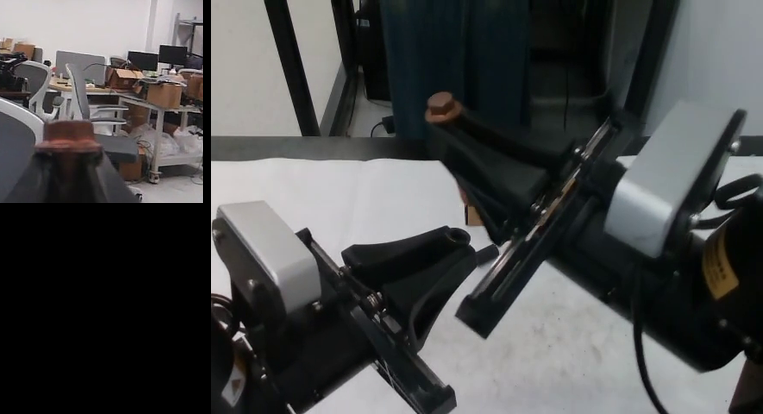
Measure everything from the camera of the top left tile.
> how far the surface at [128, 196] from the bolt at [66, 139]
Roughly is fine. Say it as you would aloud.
three centimetres
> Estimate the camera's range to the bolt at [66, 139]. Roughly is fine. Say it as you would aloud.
eleven centimetres
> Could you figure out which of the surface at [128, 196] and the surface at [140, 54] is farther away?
the surface at [140, 54]
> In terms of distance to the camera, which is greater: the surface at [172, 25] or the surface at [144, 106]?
the surface at [172, 25]
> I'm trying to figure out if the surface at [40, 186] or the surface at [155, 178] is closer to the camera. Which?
the surface at [40, 186]
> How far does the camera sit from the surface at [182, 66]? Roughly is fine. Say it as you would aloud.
five hundred ninety-four centimetres
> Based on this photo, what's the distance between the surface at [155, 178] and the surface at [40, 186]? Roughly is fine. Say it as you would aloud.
three hundred fifty-three centimetres
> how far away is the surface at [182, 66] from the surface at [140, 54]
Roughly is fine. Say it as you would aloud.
sixty-three centimetres
